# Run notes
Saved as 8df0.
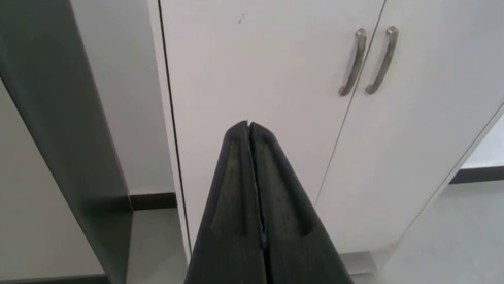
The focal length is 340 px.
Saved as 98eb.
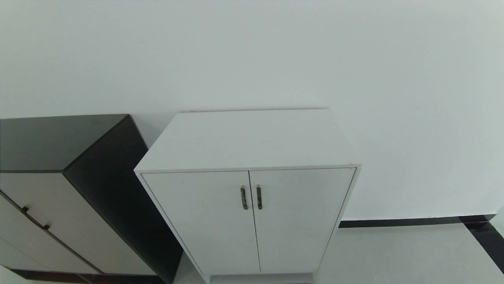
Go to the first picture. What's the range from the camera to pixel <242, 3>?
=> Its depth is about 38.8 cm.
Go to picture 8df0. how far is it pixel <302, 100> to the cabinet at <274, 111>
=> Looks like 4.4 cm.
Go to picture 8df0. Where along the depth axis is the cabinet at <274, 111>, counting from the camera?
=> 50.9 cm, roughly.
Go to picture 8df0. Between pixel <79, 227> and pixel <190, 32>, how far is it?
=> Just about 42.7 cm.
